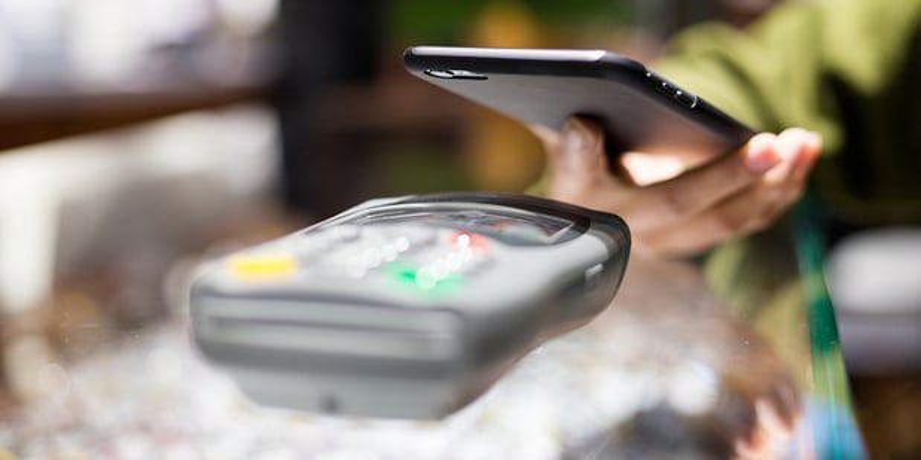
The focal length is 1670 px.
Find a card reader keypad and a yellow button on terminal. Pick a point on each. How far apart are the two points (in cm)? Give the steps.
Card reader keypad: pixel (377, 255), depth ≈ 45.0 cm
Yellow button on terminal: pixel (262, 267), depth ≈ 43.9 cm
Difference in the image plane ≈ 3.0 cm
Depth difference = 45.0 − 43.9 = 1.1 cm
Total distance = √(difference in the image plane² + depth difference²) = √(3.0² + 1.1²) = 3.2 cm
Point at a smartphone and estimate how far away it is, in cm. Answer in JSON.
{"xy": [582, 94], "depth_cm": 53.9}
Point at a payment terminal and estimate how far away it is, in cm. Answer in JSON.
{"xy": [405, 299], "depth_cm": 41.3}
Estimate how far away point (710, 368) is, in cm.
67.1
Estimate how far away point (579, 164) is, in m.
0.605
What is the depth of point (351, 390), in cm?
42.7
